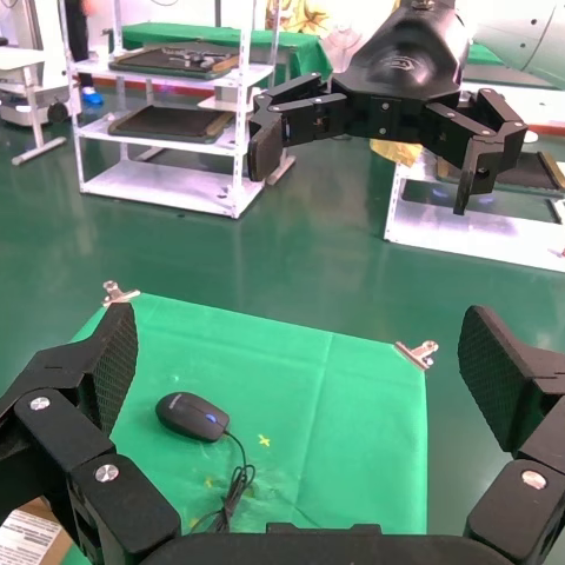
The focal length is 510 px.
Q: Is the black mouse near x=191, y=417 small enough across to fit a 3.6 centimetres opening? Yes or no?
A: No
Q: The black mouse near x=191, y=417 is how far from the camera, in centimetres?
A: Approximately 70.2 centimetres.
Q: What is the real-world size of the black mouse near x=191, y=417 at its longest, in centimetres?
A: Roughly 10.2 centimetres at its longest.
